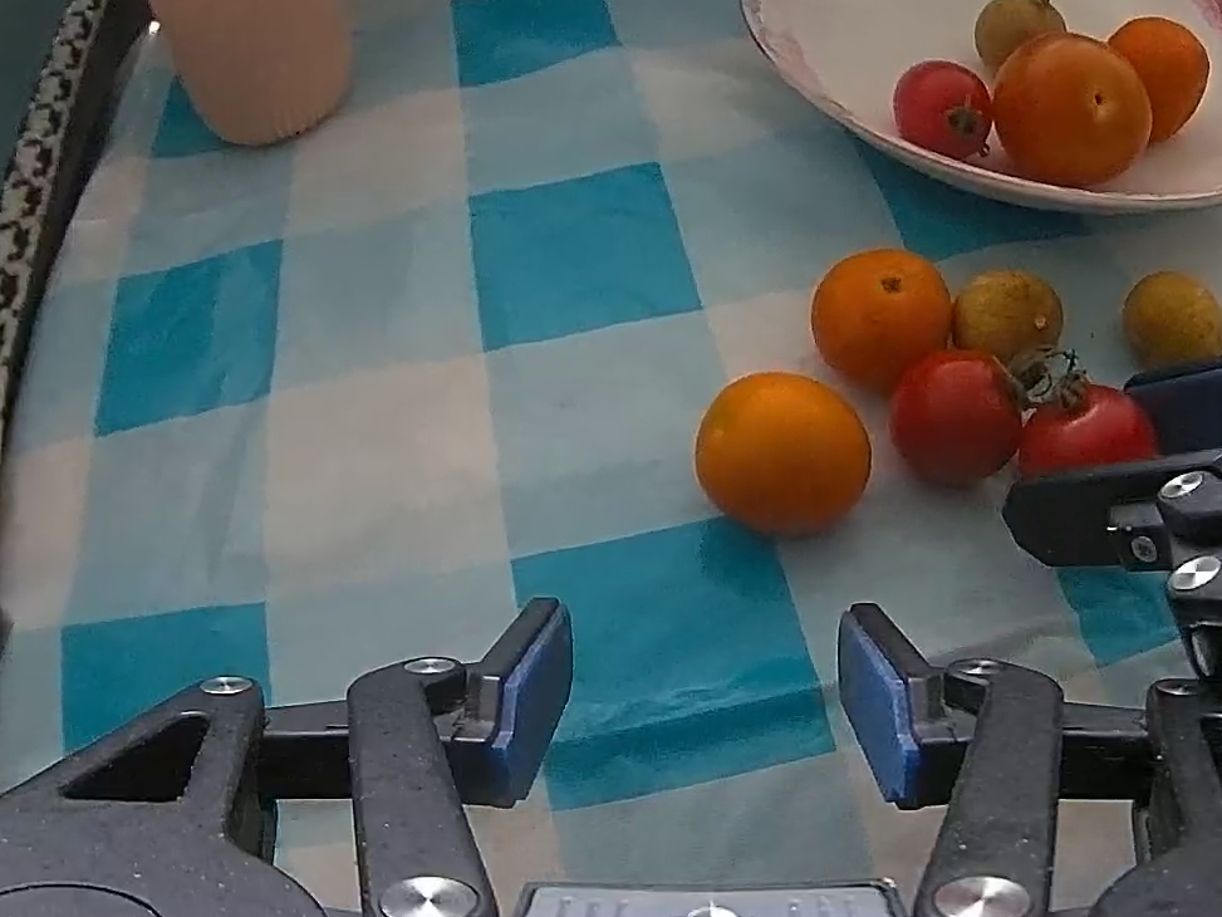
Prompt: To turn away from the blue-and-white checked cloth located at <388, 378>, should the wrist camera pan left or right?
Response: Right

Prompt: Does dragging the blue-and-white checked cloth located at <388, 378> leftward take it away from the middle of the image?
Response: Yes

